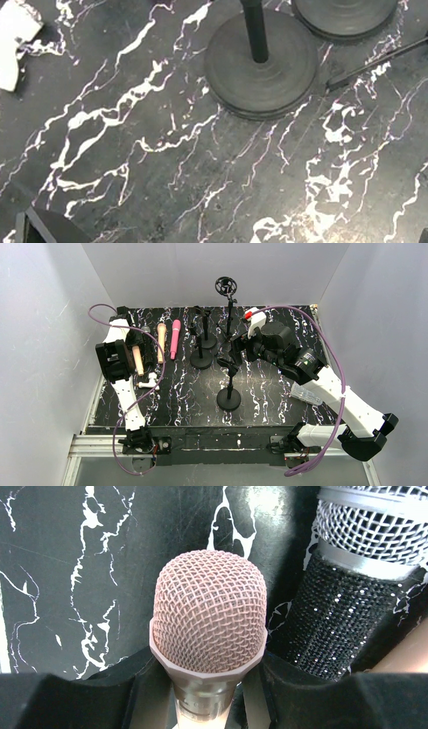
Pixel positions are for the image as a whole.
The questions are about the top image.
**Question:** Camera distance of the surface at (208, 191)? Give it in meters.
**Answer:** 0.481

**Question:** For this image, determine the depth of the surface at (159, 99). Give it in meters.
**Answer:** 0.523

**Question:** How far off is the surface at (145, 187) from the surface at (126, 81)? Give it in meters.
**Answer:** 0.113

**Question:** is the surface at (126, 81) further away than 1.2 m from cam
**Answer:** No.

